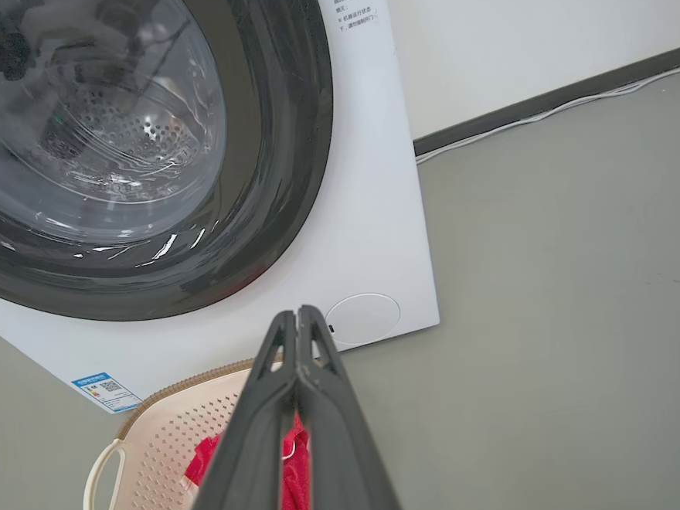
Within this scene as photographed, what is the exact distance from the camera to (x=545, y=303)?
565mm

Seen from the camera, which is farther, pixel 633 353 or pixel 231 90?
pixel 633 353

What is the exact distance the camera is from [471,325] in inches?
22.44

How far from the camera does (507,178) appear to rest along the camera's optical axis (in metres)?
0.770

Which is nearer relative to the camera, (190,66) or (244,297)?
(190,66)

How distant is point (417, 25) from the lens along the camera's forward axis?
0.707 meters

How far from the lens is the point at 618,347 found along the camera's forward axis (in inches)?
19.49

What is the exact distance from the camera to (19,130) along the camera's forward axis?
0.345 m

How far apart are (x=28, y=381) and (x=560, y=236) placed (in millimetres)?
1106

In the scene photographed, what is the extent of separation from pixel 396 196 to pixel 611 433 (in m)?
0.340

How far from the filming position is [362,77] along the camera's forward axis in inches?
12.72

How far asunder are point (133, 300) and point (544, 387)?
504mm

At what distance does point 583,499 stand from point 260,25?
52.2 cm

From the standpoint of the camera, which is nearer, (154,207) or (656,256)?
(154,207)

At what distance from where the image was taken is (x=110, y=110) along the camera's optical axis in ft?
1.155

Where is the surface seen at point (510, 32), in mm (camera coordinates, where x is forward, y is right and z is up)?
(737, 320, 419)

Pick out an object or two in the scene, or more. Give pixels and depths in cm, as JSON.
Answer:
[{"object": "basket", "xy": [161, 433], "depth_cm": 47.7}]

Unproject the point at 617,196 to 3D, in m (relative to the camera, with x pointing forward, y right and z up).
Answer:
(0.663, 0.453, 0.095)
